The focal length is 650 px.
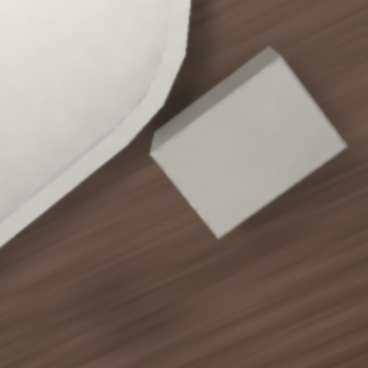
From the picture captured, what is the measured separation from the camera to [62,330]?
7.57 inches

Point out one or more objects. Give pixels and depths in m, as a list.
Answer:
- block (245, 141): 0.150 m

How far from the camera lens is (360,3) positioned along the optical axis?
163 mm

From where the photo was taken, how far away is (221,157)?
15.2 cm

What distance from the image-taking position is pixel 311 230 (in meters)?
0.182

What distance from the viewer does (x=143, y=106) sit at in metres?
0.157

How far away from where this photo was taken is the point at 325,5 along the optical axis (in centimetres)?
16.3
